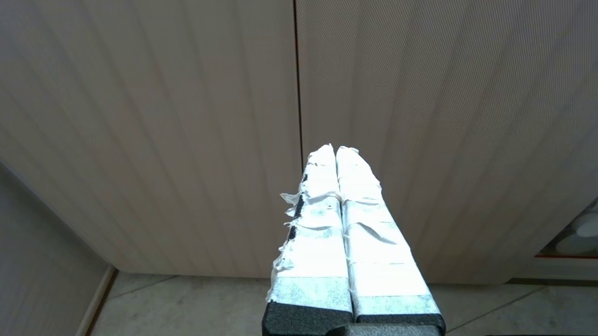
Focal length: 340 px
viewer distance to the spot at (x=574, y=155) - 401 millimeters
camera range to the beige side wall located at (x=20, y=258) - 570 millimeters
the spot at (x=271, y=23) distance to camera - 304 millimeters
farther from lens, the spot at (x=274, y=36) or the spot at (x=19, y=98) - the spot at (x=19, y=98)
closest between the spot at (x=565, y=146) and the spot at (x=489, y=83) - the spot at (x=489, y=83)
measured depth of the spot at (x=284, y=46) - 321 millimeters
